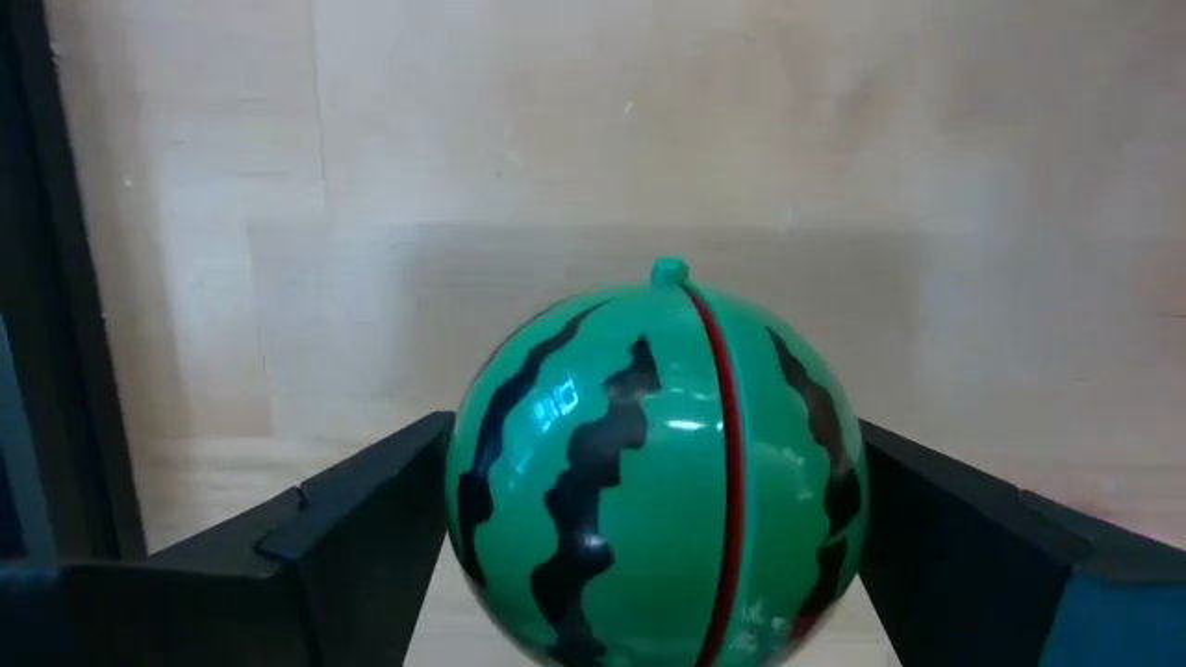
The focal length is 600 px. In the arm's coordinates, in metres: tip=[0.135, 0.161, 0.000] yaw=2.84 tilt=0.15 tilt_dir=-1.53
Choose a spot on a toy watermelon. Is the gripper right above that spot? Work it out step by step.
Toy watermelon: at (658, 471)
Going straight down, the gripper lands at: (653, 444)
Error right in the image ~ -0.001 m
Error up in the image ~ 0.013 m (measured parallel to the ground, though from here the point appears below the landing spot)
Image right, in the arm's axes = (cos(yaw), sin(yaw)) = (cos(2.84), sin(2.84)) = (-0.955, 0.297)
Image up, in the arm's axes = (-sin(yaw), cos(yaw)) = (-0.297, -0.955)
Move = error right * image right + error up * image up = -0.001 * (-0.955, 0.297) + 0.013 * (-0.297, -0.955) = (-0.003, -0.013) m
Goal = tip + move = (0.135, 0.161) + (-0.003, -0.013) = (0.132, 0.148) m
Length of the move = sqrt((-0.003)**2 + (-0.013)**2) = 0.013 m
Lined up (within 0.02 m)? 0.013 < 0.02, so yes
